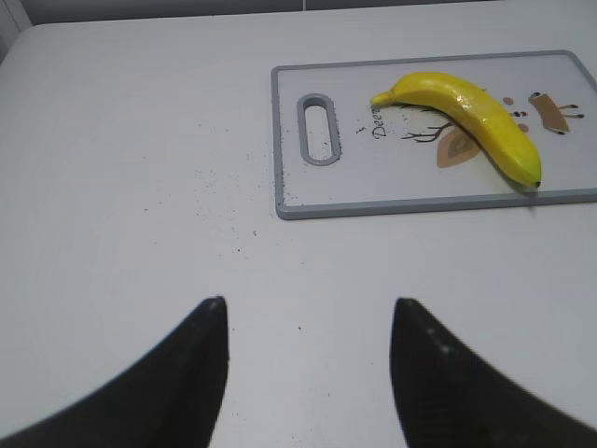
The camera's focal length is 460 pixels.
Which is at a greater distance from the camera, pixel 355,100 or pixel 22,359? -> pixel 355,100
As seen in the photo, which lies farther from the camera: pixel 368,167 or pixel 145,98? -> pixel 145,98
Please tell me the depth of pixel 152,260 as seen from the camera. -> 15.7 in
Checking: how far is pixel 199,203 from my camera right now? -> 17.2 in
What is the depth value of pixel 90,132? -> 20.2 in
